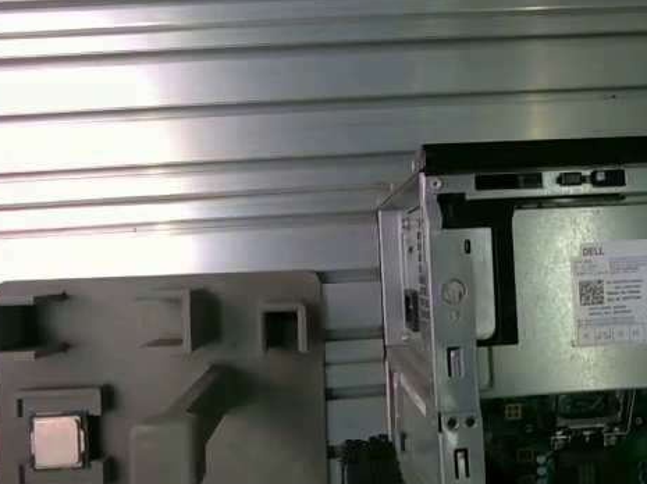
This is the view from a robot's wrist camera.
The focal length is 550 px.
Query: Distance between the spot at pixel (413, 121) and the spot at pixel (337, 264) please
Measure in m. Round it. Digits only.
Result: 0.11
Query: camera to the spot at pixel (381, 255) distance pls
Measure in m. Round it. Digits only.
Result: 0.37
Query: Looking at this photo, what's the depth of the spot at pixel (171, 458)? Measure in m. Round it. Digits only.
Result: 0.23
